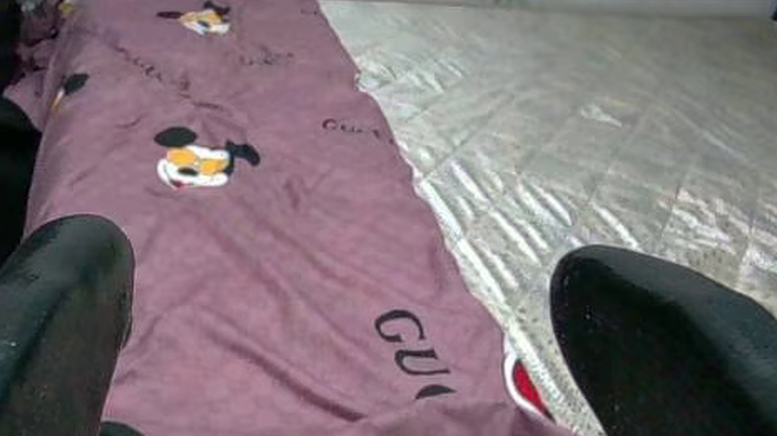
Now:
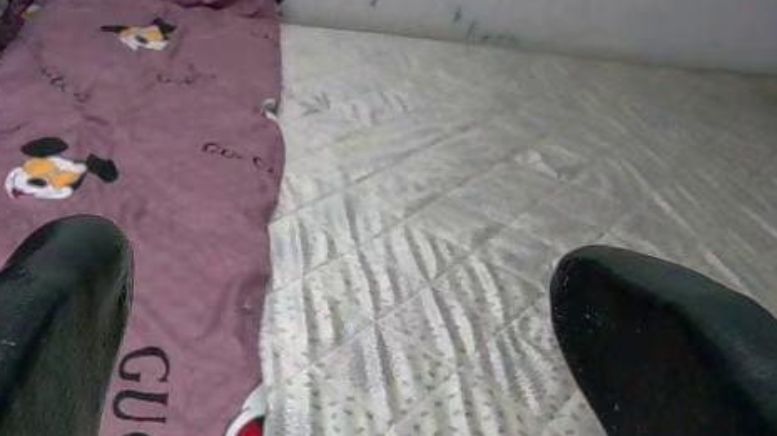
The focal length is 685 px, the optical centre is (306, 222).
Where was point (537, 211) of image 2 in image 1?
[622, 158]
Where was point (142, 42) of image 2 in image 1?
[206, 26]
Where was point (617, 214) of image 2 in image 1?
[687, 155]
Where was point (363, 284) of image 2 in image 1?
[518, 237]
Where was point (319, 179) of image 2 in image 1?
[429, 146]
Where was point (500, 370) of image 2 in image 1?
hidden
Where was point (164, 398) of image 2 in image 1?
[433, 353]
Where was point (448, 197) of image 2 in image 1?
[544, 152]
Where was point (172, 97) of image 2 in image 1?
[266, 79]
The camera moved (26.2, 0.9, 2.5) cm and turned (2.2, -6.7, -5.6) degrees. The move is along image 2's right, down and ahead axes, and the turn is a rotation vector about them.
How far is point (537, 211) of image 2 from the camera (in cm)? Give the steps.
Match in image 1: (622, 158)
Lens distortion: small
Without the rotation = (622, 158) rotated by (-2.2, 6.7, 5.6) degrees = (728, 218)
Parallax in x = 728 − 537 = 191 px
Pixels from centre = 728 − 306 = 422 px
Depth = (focal length × move right − pixels from centre × move ahead) / parallax = (685 × 26.2 − 422 × 2.5) / 191 = (17947 − 1055) / 191 = 16892 / 191 = 88.4 cm
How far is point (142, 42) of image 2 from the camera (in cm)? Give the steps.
Match in image 1: (206, 26)
Lens distortion: small
Without the rotation = (206, 26) rotated by (-2.2, 6.7, 5.6) degrees = (305, 51)
Parallax in x = 305 − 142 = 163 px
Pixels from centre = 305 − 306 = -1 px
Depth = (focal length × move right − pixels from centre × move ahead) / parallax = (685 × 26.2 − (-1) × 2.5) / 163 = (17947 − (-2.5)) / 163 = 17949.5 / 163 = 110.1 cm
